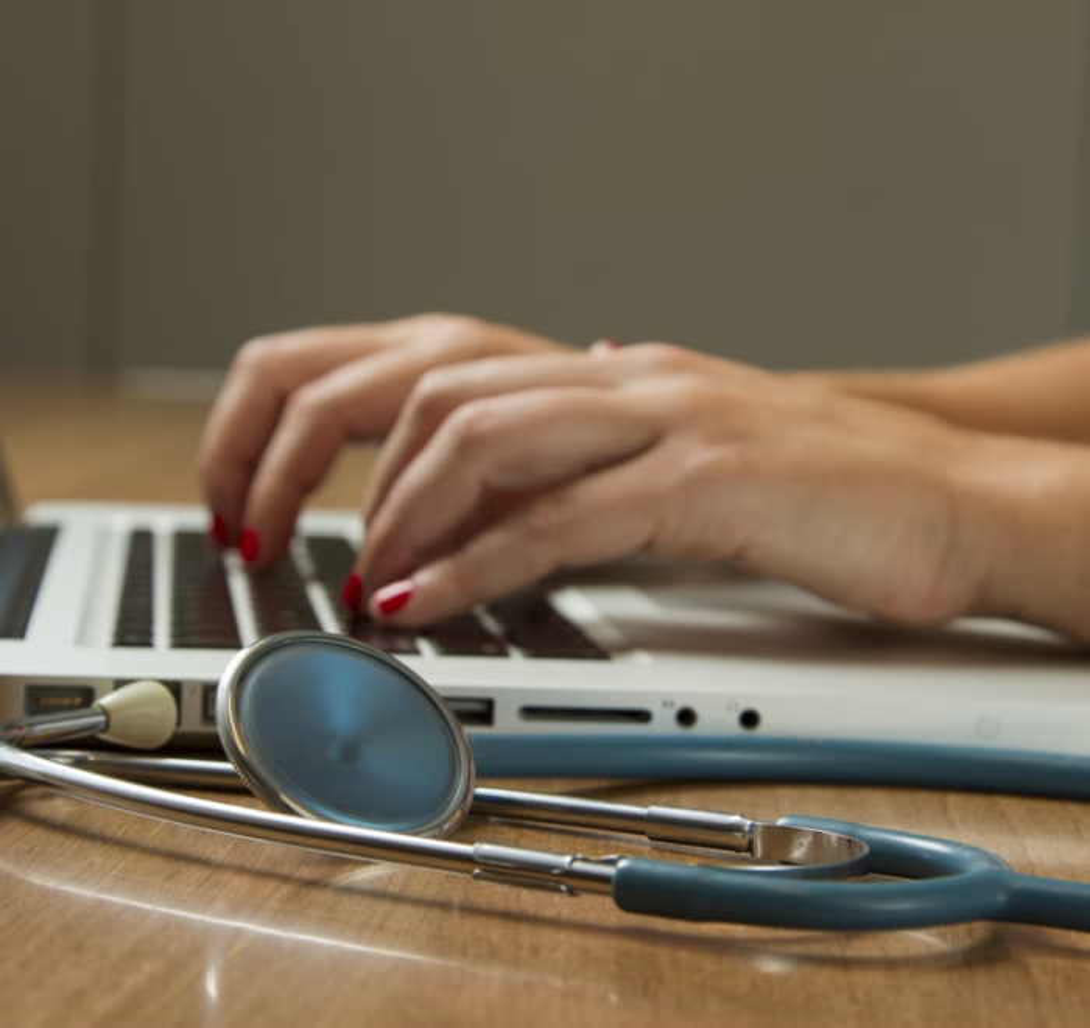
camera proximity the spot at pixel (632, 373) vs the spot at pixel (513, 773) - the spot at pixel (513, 773)
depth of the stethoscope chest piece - 15.9 inches
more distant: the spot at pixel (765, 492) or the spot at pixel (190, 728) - the spot at pixel (765, 492)
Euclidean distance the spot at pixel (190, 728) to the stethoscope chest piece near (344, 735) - 2.1 inches
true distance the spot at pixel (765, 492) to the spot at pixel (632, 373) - 2.1 inches
